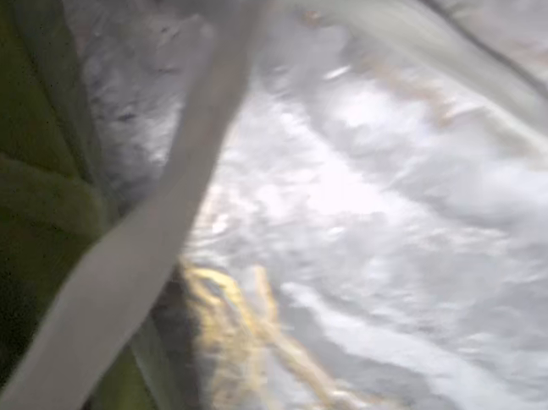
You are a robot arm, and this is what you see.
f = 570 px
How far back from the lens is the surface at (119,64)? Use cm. ~12.0 centimeters
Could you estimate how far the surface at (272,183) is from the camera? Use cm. ~14.0 centimeters
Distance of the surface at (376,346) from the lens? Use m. ~0.166 meters
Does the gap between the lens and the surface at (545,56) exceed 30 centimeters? No
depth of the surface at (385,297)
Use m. ~0.159 meters
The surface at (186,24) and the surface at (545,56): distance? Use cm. ~7.0 centimeters
